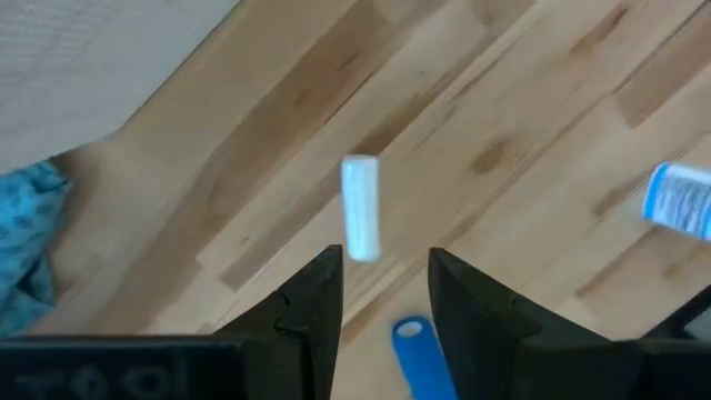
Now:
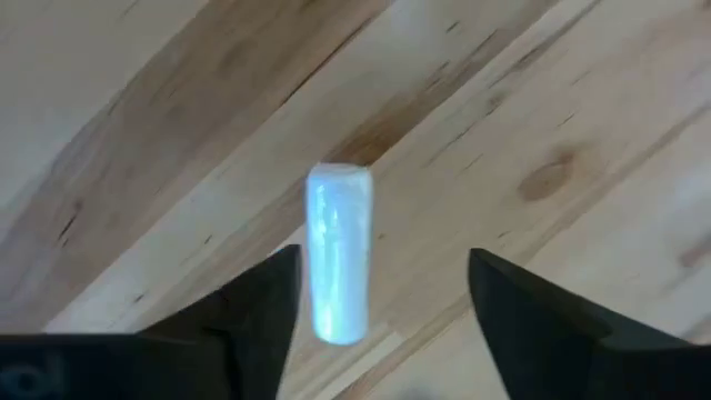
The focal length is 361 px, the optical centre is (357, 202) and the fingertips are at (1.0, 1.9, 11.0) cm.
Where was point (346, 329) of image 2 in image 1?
[369, 254]
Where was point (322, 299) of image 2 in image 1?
[354, 231]
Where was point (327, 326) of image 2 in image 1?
[358, 252]
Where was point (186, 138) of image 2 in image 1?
[274, 145]
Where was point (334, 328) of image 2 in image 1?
[362, 253]
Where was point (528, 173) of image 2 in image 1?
[477, 156]
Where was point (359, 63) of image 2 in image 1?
[369, 95]
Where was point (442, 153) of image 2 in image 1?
[421, 145]
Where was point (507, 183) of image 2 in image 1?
[464, 163]
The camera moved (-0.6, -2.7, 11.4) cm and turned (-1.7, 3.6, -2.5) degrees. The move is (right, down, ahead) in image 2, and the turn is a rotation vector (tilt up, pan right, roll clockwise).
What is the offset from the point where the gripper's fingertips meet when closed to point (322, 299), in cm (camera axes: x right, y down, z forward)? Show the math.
In image 1: (354, 231)
Lens distortion: small
Corrected for the turn = (354, 231) rotated by (1.7, -3.6, 2.5) degrees = (330, 220)
Shift in y = 220 - 299 = -79 px
Pixels from centre = 220 - 202 = 18 px
Depth = (focal length * move down - pixels from centre * move ahead) / shift = (361 * (-2.7) - 18 * 11.4) / (-79) = (-974.7 - 205.2) / (-79) = -1179.9 / (-79) = 14.9 cm
Right of the camera = (x - centre x) * depth / focal length = (322 - 357) * 14.9 / 361 = -1.4 cm
Down from the camera = (y - centre y) * depth / focal length = (299 - 202) * 14.9 / 361 = 4.0 cm
From the fingertips = (right, down, depth) - fingertips = (-1.4, 4.0, 14.9) - (1.0, 1.9, 11.0) = (-2.4, 2.1, 3.9) cm
Is that point where the fingertips would close? no
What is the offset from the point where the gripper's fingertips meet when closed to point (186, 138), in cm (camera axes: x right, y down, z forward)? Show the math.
In image 1: (274, 145)
Lens distortion: small
Corrected for the turn = (274, 145) rotated by (1.7, -3.6, 2.5) degrees = (252, 129)
Shift in x = 252 - 186 = 66 px
Pixels from centre = 252 - 357 = -105 px
Depth = (focal length * move right - pixels from centre * move ahead) / shift = (361 * (-0.6) - (-105) * 11.4) / 66 = (-216.6 - (-1197)) / 66 = 980.4 / 66 = 14.9 cm
Right of the camera = (x - centre x) * depth / focal length = (186 - 357) * 14.9 / 361 = -7.1 cm
Down from the camera = (y - centre y) * depth / focal length = (138 - 202) * 14.9 / 361 = -2.6 cm
From the fingertips = (right, down, depth) - fingertips = (-7.1, -2.6, 14.9) - (1.0, 1.9, 11.0) = (-8.1, -4.5, 3.9) cm
Is that point where the fingertips would close? no
